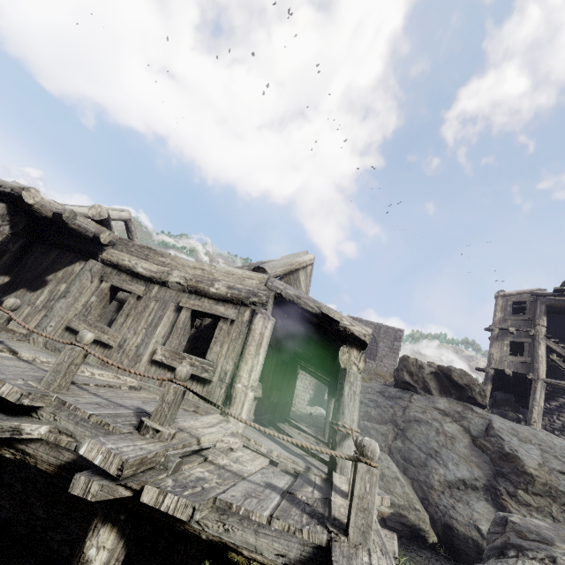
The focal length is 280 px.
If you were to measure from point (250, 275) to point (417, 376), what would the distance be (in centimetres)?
1341

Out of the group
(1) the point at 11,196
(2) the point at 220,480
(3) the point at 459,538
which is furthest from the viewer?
(3) the point at 459,538

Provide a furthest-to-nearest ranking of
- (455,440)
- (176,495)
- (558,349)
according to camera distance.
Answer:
(558,349)
(455,440)
(176,495)

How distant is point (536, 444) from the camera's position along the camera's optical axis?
36.7ft

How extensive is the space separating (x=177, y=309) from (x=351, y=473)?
15.0 ft

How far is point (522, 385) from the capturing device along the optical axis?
18188 mm

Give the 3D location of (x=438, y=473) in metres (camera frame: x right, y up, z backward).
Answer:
(6.21, -7.62, -11.26)

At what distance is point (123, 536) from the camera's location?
2732 mm

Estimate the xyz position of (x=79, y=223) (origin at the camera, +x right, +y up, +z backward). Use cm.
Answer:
(-467, 135, -648)

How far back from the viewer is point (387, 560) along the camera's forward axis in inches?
86.4

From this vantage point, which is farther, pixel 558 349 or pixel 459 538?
pixel 558 349

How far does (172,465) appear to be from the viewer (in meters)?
2.79

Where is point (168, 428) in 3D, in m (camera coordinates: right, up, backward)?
(-1.27, -1.63, -3.15)

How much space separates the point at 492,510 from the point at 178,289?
12.8 metres

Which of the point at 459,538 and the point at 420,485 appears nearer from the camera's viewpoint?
the point at 459,538

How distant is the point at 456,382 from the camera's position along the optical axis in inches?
573

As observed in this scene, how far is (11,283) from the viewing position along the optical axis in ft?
23.5

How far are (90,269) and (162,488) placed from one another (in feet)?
20.7

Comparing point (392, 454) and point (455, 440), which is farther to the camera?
point (392, 454)

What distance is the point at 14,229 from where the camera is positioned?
5504mm

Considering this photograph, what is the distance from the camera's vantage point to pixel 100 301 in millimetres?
6676

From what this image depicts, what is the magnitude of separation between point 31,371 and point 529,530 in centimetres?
969

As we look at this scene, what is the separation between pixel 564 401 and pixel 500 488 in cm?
1059
